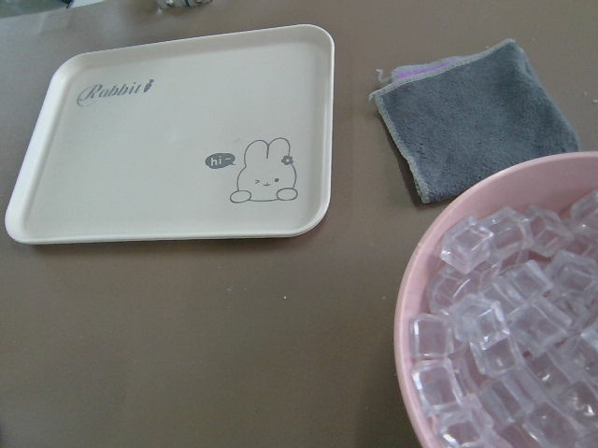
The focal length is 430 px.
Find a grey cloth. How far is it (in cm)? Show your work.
Location: (465, 117)
Endpoints: (396, 143), (542, 87)
Span in the image = √((542 - 396)² + (143 - 87)²) = 156 px
Real span ≈ 12.1 cm
Distance from the camera = focal length · real span / span in the image = 430 · 12.1 / 156 = 33.4 cm
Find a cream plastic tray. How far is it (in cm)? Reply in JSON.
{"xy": [198, 137], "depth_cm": 41.0}
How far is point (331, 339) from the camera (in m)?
0.315
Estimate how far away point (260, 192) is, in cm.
37.2
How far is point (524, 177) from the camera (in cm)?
24.0
